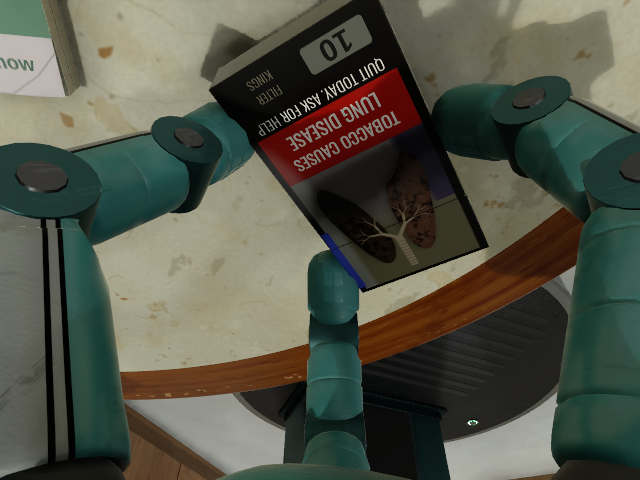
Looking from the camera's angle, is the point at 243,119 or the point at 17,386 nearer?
the point at 17,386

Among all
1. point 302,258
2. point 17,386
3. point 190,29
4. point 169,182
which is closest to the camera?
point 17,386

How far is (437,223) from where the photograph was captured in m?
0.14

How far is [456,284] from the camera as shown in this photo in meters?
0.22

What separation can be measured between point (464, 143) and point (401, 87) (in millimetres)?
22

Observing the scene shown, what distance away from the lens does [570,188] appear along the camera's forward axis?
0.08m

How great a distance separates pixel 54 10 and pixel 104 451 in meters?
0.14

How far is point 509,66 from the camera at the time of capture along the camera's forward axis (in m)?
0.15

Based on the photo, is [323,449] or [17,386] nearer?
[17,386]

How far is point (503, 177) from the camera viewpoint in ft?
0.59

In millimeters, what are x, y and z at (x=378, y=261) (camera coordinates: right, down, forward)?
(20, 7, 150)

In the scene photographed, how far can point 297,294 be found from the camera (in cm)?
22.8

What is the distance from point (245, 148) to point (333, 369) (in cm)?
7.5

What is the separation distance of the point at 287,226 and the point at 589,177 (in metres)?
0.14

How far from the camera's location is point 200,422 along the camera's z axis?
1313 millimetres

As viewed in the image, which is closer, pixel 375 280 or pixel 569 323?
pixel 569 323

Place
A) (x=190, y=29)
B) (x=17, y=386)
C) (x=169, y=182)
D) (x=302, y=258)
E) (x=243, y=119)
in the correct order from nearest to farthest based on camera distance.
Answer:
(x=17, y=386) < (x=169, y=182) < (x=243, y=119) < (x=190, y=29) < (x=302, y=258)

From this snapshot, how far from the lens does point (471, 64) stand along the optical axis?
0.490 feet

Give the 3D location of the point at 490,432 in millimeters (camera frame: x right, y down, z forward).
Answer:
(513, 579, 1337)

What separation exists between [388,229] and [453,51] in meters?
0.06

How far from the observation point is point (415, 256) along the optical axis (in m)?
0.15

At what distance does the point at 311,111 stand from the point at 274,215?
84 mm

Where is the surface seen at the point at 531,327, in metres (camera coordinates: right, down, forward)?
(0.279, 0.116, 0.587)
